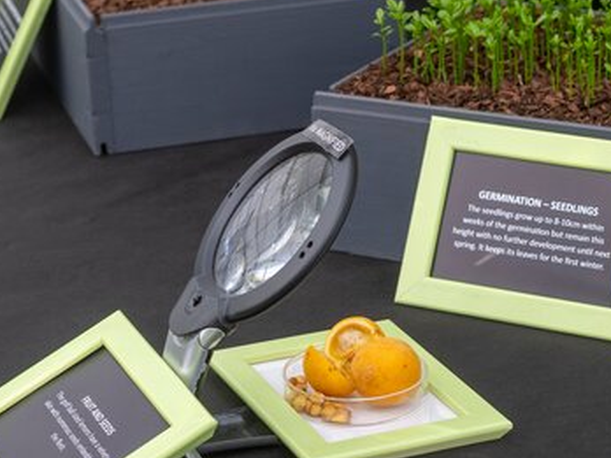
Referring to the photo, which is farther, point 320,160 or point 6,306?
point 6,306

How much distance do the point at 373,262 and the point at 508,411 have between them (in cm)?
43

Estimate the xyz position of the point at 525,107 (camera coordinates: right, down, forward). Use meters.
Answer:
(0.27, -0.15, 2.24)

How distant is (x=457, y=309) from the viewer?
7.05 ft

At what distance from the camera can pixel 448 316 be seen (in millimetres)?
2154

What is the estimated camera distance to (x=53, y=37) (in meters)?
2.87

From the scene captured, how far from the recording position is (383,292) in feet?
7.33

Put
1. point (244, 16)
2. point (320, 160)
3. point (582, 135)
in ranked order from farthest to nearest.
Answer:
point (244, 16), point (582, 135), point (320, 160)

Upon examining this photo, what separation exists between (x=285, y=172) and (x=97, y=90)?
876mm

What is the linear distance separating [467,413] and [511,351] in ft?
0.54

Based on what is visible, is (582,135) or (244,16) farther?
(244,16)

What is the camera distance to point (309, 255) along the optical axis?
1.73 metres

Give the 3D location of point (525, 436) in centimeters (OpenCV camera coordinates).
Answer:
(22, 21, 190)

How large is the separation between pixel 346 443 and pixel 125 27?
3.16ft

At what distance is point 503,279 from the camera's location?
2.13m

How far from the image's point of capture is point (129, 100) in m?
2.68

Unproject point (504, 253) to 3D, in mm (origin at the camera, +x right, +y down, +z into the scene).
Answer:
(230, 29, 2138)

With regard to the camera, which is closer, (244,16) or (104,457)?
(104,457)

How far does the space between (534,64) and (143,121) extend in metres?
0.63

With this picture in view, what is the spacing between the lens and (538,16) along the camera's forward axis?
2.44m

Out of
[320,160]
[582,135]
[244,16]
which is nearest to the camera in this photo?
[320,160]

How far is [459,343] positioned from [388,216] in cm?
27

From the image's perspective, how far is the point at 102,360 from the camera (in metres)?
1.90
